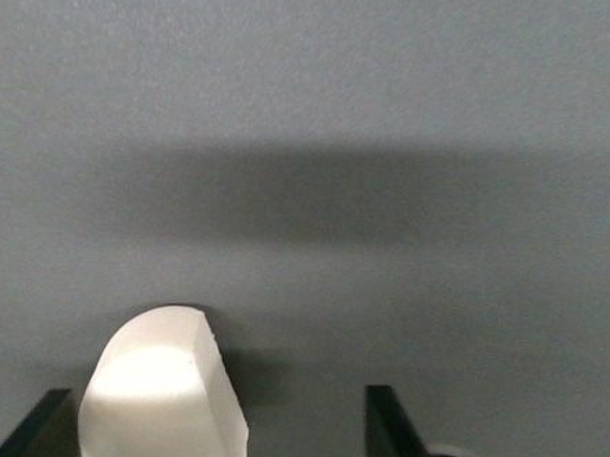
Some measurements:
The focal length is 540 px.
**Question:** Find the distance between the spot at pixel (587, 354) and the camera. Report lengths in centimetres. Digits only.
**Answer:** 18.7

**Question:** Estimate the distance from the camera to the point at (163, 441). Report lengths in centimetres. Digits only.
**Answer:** 14.5

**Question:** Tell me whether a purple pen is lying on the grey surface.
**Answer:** No, there is no purple pen in view.

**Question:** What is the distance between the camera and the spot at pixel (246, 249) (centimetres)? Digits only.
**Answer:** 16.7

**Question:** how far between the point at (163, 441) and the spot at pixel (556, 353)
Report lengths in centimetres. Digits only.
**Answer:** 13.0

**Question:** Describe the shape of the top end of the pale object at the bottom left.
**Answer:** rounded on the left, angular on the right

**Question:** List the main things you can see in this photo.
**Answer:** grey surface, pale glossy object, dark gripper parts

